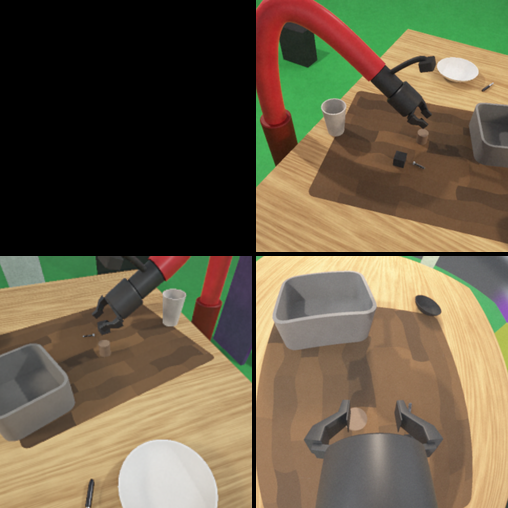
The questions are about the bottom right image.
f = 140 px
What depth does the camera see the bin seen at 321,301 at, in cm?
approximately 28.7 centimeters
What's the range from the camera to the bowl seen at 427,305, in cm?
approximately 38.2 centimeters
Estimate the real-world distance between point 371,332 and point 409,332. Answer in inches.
approximately 3.7 inches
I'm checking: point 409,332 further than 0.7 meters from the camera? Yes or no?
no
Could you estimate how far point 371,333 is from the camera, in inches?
approximately 11.4 inches
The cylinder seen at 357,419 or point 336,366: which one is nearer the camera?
the cylinder seen at 357,419
